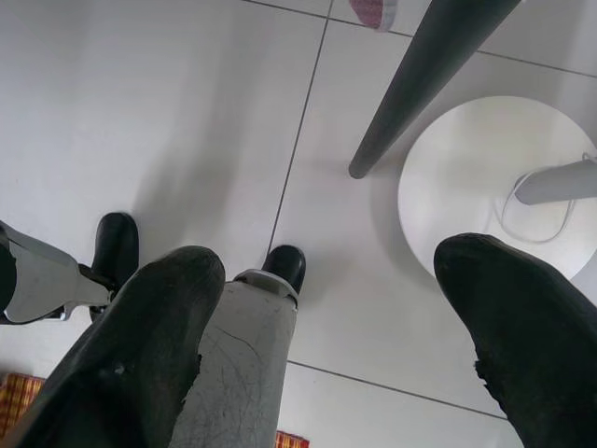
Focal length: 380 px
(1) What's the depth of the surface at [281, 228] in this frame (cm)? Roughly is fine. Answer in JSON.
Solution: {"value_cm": 62}
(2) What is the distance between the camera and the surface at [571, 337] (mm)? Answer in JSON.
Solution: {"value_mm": 62}
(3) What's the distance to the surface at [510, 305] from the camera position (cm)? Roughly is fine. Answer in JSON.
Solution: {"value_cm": 7}
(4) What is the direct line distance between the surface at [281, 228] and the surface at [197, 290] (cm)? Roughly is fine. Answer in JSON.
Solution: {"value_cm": 53}
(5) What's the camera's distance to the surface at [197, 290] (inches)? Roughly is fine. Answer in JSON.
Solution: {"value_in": 3}
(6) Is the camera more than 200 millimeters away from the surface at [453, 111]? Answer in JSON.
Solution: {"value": true}
